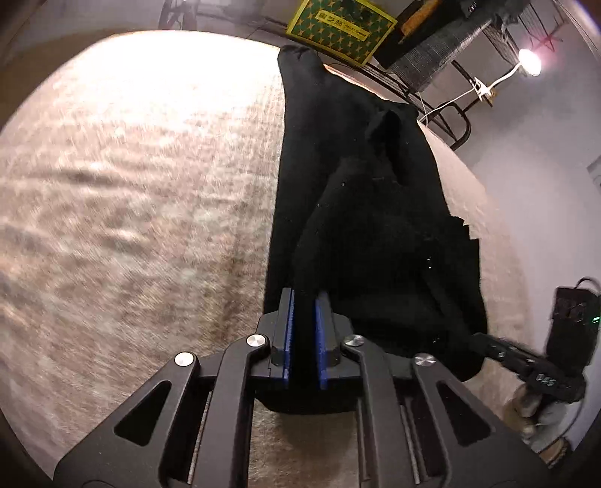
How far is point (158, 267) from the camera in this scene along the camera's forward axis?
0.123m

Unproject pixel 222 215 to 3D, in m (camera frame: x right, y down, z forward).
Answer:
(-0.054, -0.015, 0.155)

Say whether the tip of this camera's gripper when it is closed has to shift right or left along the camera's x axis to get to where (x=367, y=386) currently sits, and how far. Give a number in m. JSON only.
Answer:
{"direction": "right", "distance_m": 0.020}

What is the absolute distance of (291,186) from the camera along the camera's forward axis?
17.5 cm

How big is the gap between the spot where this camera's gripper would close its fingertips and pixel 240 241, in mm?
55

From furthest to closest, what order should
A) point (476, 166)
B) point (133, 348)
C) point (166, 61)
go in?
point (476, 166), point (166, 61), point (133, 348)

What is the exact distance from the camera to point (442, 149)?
0.434 m

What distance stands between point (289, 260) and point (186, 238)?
0.069 m

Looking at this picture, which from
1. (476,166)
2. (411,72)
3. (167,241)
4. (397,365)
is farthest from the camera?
(476,166)

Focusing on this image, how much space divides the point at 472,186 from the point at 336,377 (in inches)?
23.22

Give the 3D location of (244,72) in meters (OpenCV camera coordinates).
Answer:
(-0.073, -0.212, 0.239)

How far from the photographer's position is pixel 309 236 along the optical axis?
0.490 ft

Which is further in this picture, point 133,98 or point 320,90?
point 320,90

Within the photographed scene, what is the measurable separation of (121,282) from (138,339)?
36 mm

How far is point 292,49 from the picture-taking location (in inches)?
11.24

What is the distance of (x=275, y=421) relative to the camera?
0.109 m

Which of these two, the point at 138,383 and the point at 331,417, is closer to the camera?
the point at 138,383

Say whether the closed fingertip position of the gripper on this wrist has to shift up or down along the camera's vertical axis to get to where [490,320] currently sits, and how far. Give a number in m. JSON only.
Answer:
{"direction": "down", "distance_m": 0.097}

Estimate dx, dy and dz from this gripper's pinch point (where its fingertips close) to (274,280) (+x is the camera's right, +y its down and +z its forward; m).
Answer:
(-0.016, -0.008, 0.011)

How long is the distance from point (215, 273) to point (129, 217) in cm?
7.3

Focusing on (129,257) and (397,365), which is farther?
(129,257)

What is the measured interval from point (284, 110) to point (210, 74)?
0.111 metres

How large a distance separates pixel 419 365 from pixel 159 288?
0.137 metres

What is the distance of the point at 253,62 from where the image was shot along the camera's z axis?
0.847ft

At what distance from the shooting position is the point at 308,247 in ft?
0.473

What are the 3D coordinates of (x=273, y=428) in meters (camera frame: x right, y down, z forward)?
(-0.017, 0.119, 0.106)

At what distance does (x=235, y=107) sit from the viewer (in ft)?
0.672
